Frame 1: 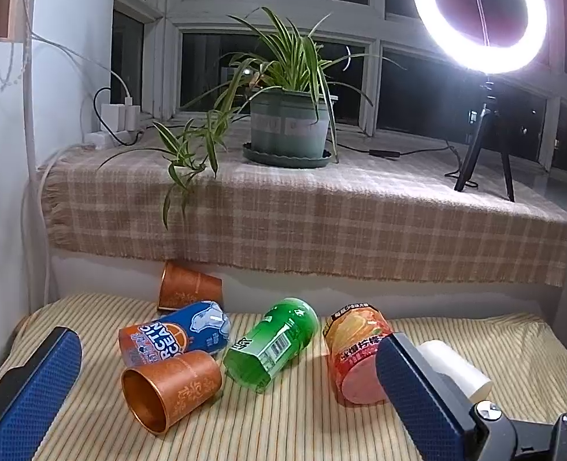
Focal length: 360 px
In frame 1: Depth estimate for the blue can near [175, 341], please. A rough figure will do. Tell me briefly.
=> Somewhere near 36 cm.
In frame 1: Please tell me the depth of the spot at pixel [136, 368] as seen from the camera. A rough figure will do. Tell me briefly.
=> 29 cm from the camera.
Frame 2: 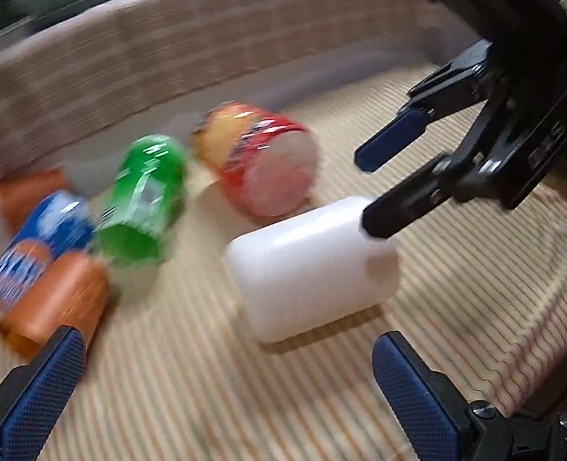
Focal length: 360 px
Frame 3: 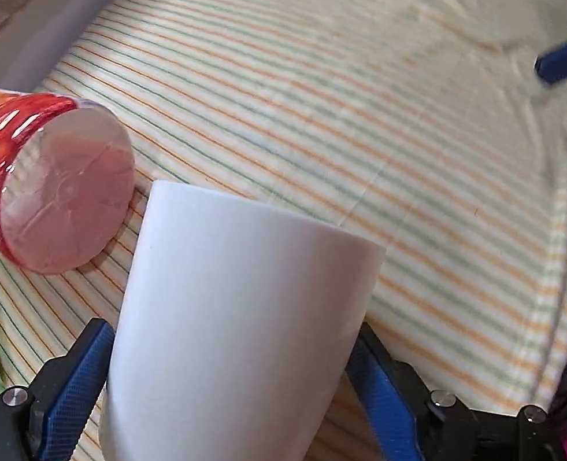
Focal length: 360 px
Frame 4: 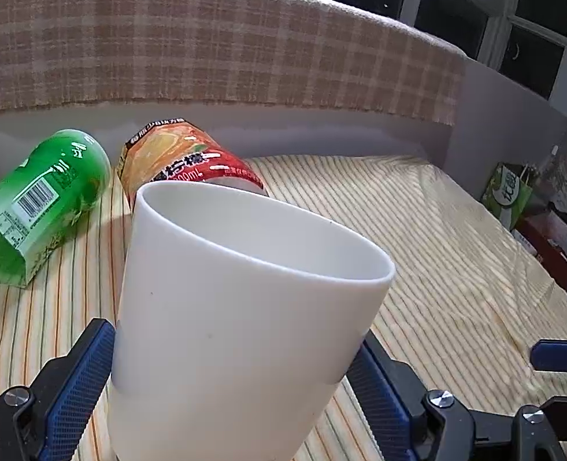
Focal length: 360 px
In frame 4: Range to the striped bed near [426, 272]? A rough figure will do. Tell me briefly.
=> Looks like 31 cm.
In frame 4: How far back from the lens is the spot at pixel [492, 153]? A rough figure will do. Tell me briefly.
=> About 70 cm from the camera.
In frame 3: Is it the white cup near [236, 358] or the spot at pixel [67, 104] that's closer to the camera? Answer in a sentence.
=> The white cup near [236, 358] is closest.
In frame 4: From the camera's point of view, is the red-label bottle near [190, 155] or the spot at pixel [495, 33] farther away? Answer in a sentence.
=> The spot at pixel [495, 33] is farther.
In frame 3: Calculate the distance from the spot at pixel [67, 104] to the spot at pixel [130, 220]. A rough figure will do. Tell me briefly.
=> 8 cm
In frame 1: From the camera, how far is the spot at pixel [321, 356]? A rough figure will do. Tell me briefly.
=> Approximately 44 cm.
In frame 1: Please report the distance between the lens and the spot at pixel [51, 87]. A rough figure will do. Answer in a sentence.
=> I'd estimate 45 cm.
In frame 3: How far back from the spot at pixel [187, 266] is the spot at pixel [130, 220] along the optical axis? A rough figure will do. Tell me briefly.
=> 10 cm.
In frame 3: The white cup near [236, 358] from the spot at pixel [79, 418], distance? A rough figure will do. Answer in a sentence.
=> The distance is about 4 cm.
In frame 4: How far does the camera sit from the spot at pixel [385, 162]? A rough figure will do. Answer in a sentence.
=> I'd estimate 46 cm.
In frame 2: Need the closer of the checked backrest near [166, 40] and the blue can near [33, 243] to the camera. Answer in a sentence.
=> The blue can is nearer.
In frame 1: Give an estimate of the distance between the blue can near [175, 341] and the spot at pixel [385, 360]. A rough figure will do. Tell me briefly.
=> Roughly 30 cm in a straight line.
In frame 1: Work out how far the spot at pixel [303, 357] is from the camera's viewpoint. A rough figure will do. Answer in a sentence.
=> The camera is 43 cm from the spot at pixel [303, 357].
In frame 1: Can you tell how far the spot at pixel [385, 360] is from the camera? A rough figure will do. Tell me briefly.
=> Roughly 10 cm.
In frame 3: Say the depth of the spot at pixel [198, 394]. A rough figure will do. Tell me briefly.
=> Depth: 7 cm.
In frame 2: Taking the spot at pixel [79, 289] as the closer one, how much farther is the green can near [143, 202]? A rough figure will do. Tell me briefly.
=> 5 cm, approximately.
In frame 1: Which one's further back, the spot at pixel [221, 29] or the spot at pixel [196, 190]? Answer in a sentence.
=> The spot at pixel [221, 29] is the farther one.
